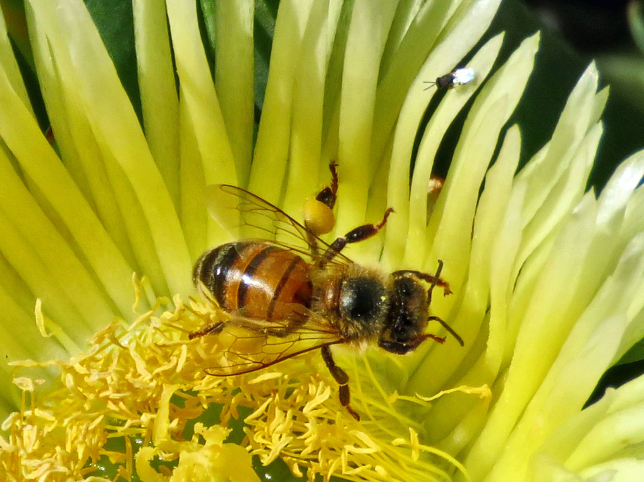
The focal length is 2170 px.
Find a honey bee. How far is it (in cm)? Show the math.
Location: (310, 289)
Endpoints: (206, 252), (461, 340)
Size in pixels = √((461 - 206)² + (340 - 252)²) = 270 px
True size ≈ 1.4 cm
Distance = focal length × true size / size in pixels = 2170 × 1.4 / 270 = 11.3 cm
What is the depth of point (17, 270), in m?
0.116
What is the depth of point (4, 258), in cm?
11.5
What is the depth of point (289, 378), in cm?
11.7
